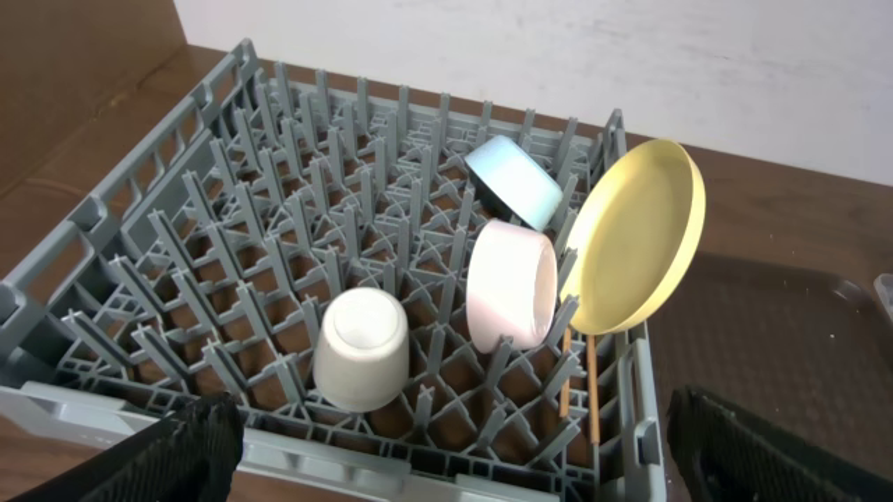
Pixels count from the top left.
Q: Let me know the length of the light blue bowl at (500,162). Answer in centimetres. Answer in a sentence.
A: Taking its longest dimension, the light blue bowl at (500,162) measures about 10.2 centimeters.
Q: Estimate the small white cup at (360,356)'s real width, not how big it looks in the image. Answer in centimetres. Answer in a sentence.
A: The small white cup at (360,356) is approximately 6.4 centimeters in width.
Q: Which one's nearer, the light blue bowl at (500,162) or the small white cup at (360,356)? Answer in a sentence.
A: Between the light blue bowl at (500,162) and the small white cup at (360,356), the one more in the foreground is the small white cup.
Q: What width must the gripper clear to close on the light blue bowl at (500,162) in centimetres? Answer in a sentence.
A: The true width of the light blue bowl at (500,162) is 5.2 centimeters.
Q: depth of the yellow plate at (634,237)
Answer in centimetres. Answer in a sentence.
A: The camera is separated from the yellow plate at (634,237) by 42.0 centimeters.
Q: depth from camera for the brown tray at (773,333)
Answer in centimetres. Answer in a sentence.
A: The range from the camera to the brown tray at (773,333) is 48.8 centimeters.
